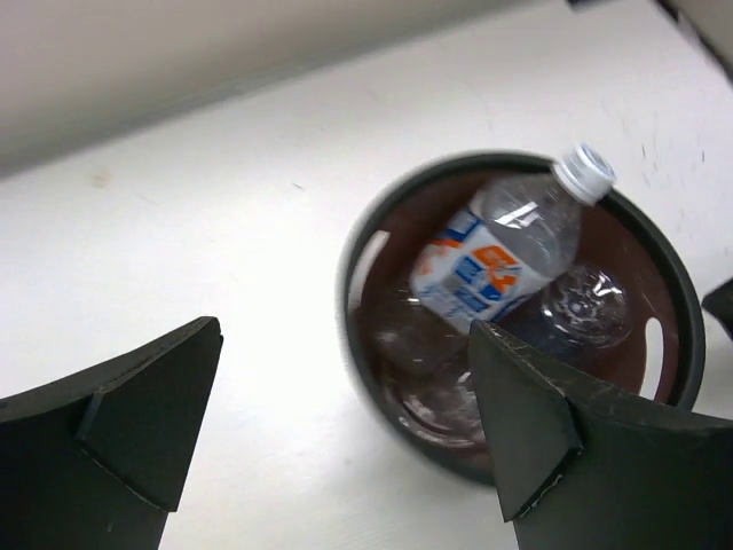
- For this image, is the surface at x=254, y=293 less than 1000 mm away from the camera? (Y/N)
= Y
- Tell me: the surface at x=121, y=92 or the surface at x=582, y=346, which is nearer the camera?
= surface at x=582, y=346
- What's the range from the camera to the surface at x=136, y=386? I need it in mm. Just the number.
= 95
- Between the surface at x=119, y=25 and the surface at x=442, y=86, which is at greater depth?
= surface at x=442, y=86
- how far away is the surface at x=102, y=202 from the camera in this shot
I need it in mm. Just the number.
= 566
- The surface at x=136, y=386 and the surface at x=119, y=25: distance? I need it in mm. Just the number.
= 584
